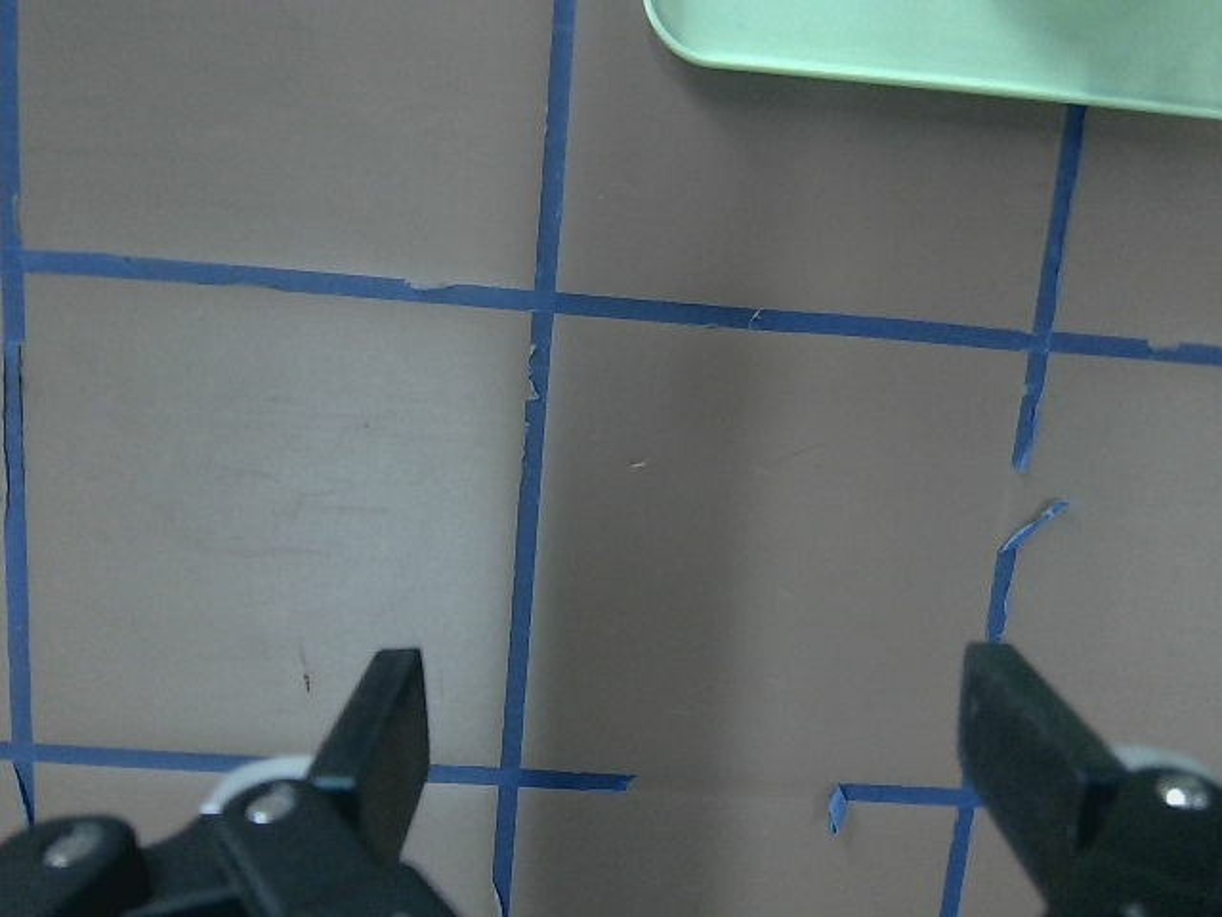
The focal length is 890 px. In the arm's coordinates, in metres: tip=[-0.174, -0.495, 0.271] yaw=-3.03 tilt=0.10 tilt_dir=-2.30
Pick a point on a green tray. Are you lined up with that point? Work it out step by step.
Green tray: pixel (1148, 56)
Going straight down, the gripper lands at: (620, 459)
Offset right in the picture ≈ 0.247 m
Offset up in the picture ≈ 0.183 m
Picture right, in the arm's axes = (cos(yaw), sin(yaw)) = (cos(-3.03), sin(-3.03)) = (-0.994, -0.111)
Picture up, in the arm's axes = (-sin(yaw), cos(yaw)) = (0.111, -0.994)
Move = offset right × picture right + offset up × picture up = 0.247 × (-0.994, -0.111) + 0.183 × (0.111, -0.994) = (-0.225, -0.209) m
Goal = tip + move = (-0.174, -0.495) + (-0.225, -0.209) = (-0.399, -0.704) m
Distance to move = √((-0.225)² + (-0.209)²) = 0.307 m
Lined up (within 0.02 m)? 0.307 ≥ 0.02, so no
